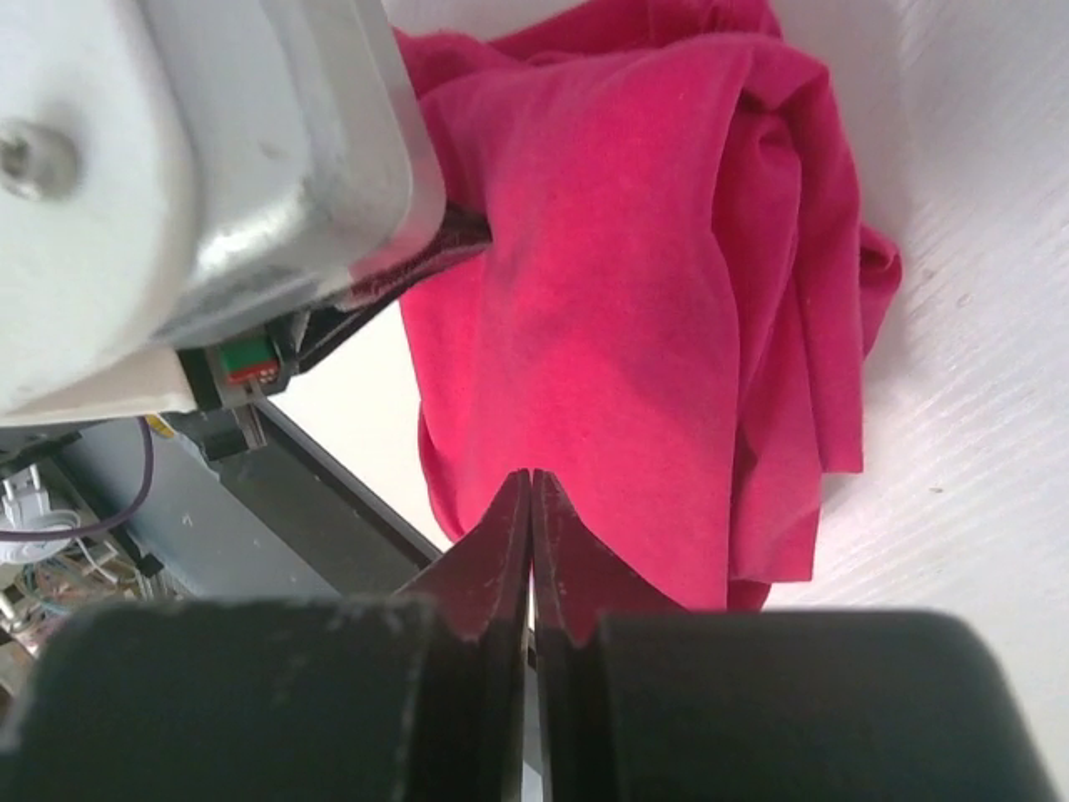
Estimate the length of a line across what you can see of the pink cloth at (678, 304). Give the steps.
Actual size ≈ 16.2 cm
Endpoints: (401, 308), (891, 302)
Size in the image = √((891 − 401)² + (308 − 302)²) = 490 px
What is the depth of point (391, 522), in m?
0.450
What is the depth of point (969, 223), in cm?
17.3
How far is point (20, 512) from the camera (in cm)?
78.5
